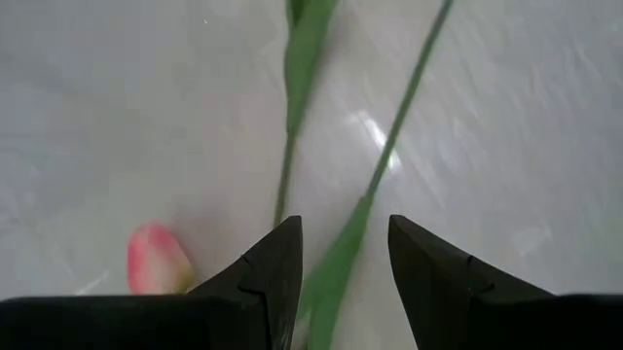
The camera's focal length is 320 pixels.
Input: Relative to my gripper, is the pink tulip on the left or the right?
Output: left
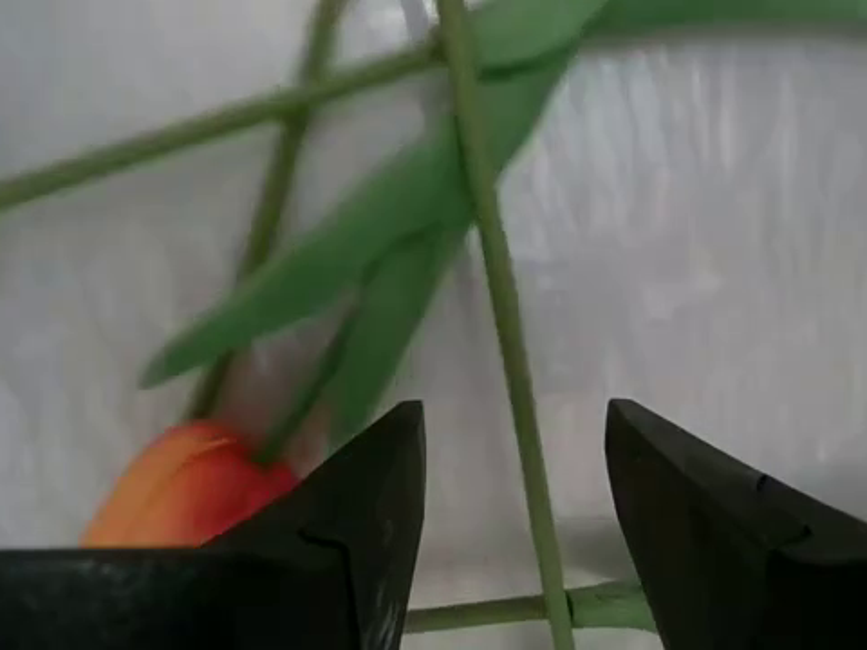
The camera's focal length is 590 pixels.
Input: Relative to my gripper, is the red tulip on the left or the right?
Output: left
